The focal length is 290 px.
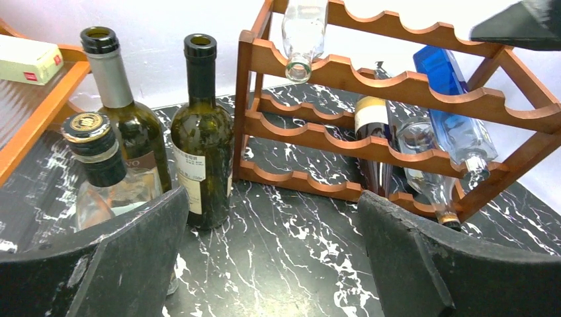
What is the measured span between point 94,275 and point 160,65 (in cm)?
59.4

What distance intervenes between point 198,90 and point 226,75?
1.363 feet

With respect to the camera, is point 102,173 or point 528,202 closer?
point 102,173

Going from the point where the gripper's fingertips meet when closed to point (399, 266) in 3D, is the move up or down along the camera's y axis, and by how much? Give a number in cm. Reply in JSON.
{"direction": "down", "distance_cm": 1.9}

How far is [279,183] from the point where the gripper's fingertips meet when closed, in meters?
0.36

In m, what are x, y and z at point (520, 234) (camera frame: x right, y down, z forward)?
(0.467, 0.139, 0.537)

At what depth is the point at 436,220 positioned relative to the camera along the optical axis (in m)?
0.51

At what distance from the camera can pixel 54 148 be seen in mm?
504

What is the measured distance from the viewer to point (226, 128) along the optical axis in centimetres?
33.1

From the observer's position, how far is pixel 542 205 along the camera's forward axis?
0.60 meters

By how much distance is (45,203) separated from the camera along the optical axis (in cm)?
43.5

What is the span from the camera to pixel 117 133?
0.958 feet

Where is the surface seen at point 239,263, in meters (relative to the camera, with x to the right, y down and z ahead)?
(-0.053, 0.150, 0.421)

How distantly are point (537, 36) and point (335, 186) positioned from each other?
325mm

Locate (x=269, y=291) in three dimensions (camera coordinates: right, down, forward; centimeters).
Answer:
(-0.8, 18.4, 40.1)

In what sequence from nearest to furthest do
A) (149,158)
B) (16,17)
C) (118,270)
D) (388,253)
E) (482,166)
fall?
(118,270) < (388,253) < (149,158) < (482,166) < (16,17)

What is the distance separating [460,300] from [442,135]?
1.486ft

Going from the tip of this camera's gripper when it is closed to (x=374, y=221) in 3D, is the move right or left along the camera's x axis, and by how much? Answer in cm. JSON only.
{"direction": "right", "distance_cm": 4.5}

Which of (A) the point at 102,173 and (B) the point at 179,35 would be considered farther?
(B) the point at 179,35

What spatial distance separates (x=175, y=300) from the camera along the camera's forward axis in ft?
1.23

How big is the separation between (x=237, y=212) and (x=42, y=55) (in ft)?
1.16

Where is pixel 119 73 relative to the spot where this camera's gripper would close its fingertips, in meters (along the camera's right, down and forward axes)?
(-0.141, -0.099, 0.112)

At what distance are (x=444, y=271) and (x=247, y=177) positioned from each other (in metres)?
0.45

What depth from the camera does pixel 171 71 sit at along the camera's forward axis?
607 millimetres

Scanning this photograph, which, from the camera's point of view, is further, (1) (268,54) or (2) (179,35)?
(2) (179,35)

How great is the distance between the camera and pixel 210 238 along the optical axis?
439 millimetres

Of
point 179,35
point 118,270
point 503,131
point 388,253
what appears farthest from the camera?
point 503,131
